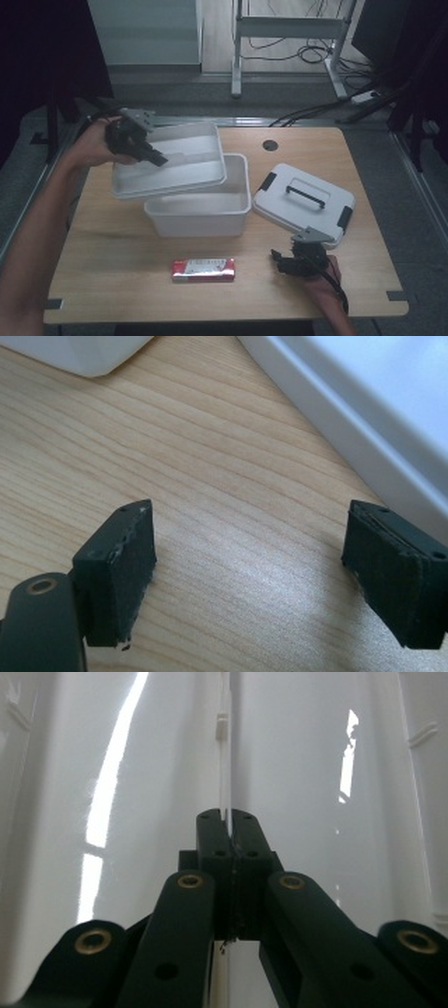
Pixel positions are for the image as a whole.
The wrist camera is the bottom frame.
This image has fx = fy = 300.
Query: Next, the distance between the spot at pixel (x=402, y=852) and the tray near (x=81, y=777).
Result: Estimated: 18.3 cm.
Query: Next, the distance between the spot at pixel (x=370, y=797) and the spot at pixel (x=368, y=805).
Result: Estimated: 0.5 cm.
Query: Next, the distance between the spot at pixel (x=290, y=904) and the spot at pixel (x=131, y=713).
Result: Estimated: 16.0 cm.
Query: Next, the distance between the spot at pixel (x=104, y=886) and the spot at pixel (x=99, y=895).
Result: Estimated: 0.5 cm.
